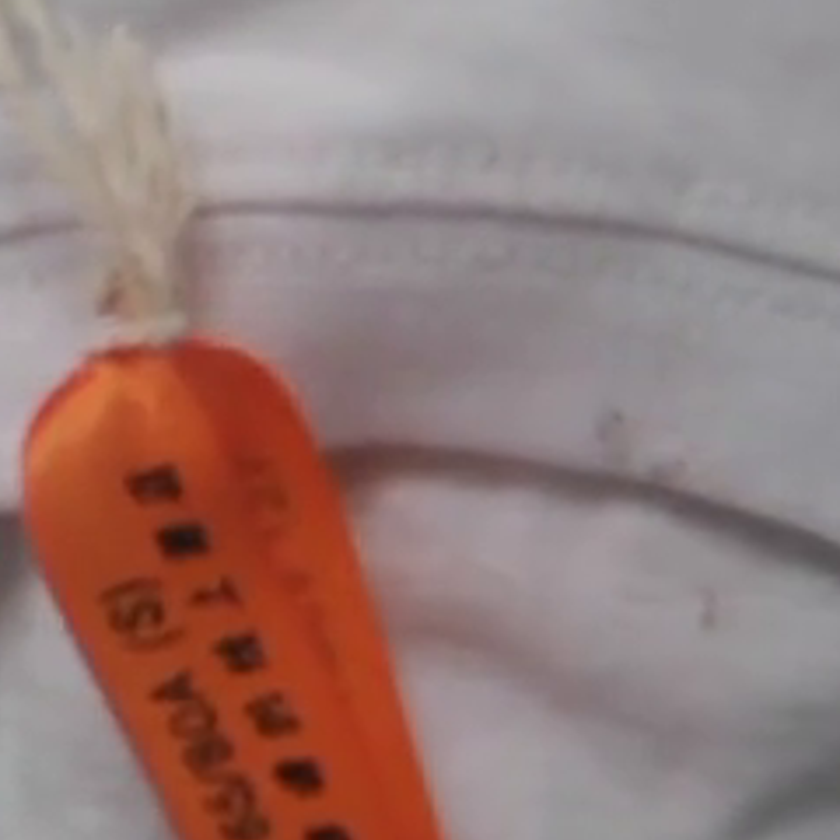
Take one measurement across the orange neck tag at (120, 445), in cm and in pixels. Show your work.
True size ≈ 1.7 cm
Endpoints: (27, 477), (286, 389)
Size in the image = √((286 − 27)² + (477 − 389)²) = 274 px
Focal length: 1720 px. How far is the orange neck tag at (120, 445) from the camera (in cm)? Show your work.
Distance = focal length × true size ÷ size in the image = 1720 × 1.7 ÷ 274 = 10.7 cm
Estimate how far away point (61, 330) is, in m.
0.117
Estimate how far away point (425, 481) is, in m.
0.119
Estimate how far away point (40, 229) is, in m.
0.115
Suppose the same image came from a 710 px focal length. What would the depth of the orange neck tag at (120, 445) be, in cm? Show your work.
Distance = focal length × true size ÷ size in the image = 710 × 1.7 ÷ 274 = 4.4 cm
